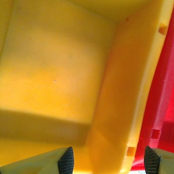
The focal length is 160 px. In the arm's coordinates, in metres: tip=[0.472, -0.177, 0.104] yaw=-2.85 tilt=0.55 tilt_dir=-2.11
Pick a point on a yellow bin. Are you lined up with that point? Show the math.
Yellow bin: at (50, 73)
Going straight down, the gripper lands at: (76, 121)
Gap right in the picture ≈ -0.025 m
Gap up in the picture ≈ 0.051 m
Picture right, in the arm's axes = (cos(yaw), sin(yaw)) = (cos(-2.85), sin(-2.85)) = (-0.958, -0.287)
Picture up, in the arm's axes = (-sin(yaw), cos(yaw)) = (0.287, -0.958)
Move = gap right × picture right + gap up × picture up = -0.025 × (-0.958, -0.287) + 0.051 × (0.287, -0.958) = (0.039, -0.042) m
Goal = tip + move = (0.472, -0.177) + (0.039, -0.042) = (0.511, -0.219) m
Distance to move = √(0.039² + (-0.042)²) = 0.057 m
Lined up (within 0.02 m)? 0.057 ≥ 0.02, so no
